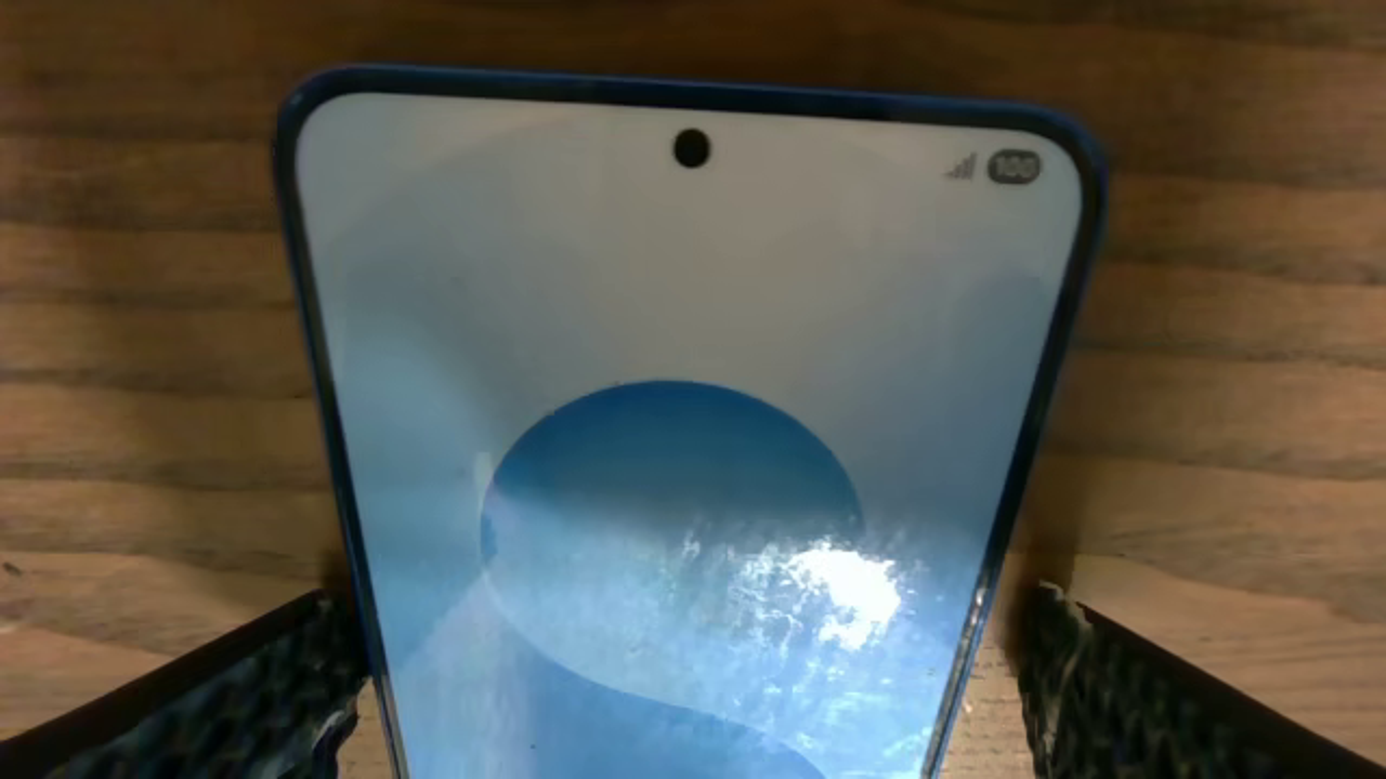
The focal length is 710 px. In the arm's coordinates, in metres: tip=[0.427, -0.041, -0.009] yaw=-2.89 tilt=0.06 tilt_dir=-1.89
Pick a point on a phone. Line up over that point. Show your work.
Phone: at (689, 301)
Spot straight below the gripper: (691, 638)
Error right in the picture ≈ -0.001 m
Error up in the picture ≈ 0.050 m
Picture right, in the arm's axes = (cos(yaw), sin(yaw)) = (cos(-2.89), sin(-2.89)) = (-0.969, -0.249)
Picture up, in the arm's axes = (-sin(yaw), cos(yaw)) = (0.249, -0.969)
Move = error right × picture right + error up × picture up = -0.001 × (-0.969, -0.249) + 0.050 × (0.249, -0.969) = (0.013, -0.048) m
New position = tip + move = (0.427, -0.041) + (0.013, -0.048) = (0.440, -0.089) m
Distance to move = √(0.013² + (-0.048)²) = 0.050 m
Already lined up (within 0.02 m)? 0.050 ≥ 0.02, so no
